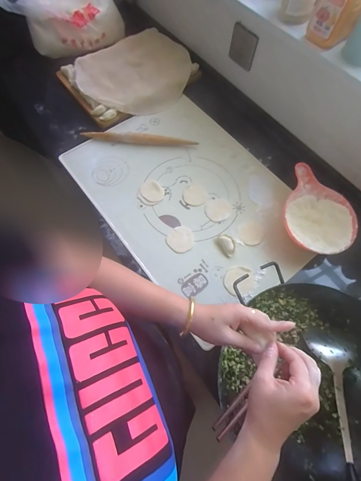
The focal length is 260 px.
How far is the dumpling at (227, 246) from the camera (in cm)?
61.3
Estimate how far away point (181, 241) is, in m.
0.625
